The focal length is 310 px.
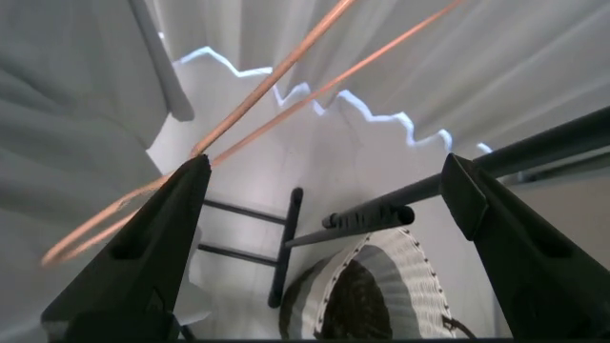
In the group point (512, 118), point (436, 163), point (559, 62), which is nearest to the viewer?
point (559, 62)

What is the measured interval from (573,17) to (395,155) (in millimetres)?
672

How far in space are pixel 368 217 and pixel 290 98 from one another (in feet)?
2.73

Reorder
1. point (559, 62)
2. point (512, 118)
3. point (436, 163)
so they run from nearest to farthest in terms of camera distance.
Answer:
point (559, 62) → point (512, 118) → point (436, 163)

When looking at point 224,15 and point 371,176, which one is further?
point 371,176

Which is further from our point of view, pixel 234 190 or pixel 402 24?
pixel 234 190

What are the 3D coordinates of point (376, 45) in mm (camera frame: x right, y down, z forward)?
(217, -371, 924)

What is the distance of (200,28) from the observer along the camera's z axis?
1034 millimetres

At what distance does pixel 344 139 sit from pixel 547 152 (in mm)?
1028

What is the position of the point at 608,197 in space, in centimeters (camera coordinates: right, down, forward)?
(95.0, 9.2, 94.6)

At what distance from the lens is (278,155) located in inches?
44.43

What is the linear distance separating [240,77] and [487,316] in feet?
4.31

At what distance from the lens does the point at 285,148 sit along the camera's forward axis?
1143 millimetres

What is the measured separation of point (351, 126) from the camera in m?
1.24

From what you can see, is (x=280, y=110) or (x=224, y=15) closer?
(x=224, y=15)

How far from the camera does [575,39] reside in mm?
751

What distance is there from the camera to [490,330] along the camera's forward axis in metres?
1.15

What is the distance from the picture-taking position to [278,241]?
1.05 m

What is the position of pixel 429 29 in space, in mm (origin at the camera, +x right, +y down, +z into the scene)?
(344, -382, 840)

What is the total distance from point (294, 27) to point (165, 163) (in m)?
0.60

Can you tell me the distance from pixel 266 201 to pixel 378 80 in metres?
0.58

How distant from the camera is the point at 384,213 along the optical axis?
404mm

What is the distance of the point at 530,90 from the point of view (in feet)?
3.08
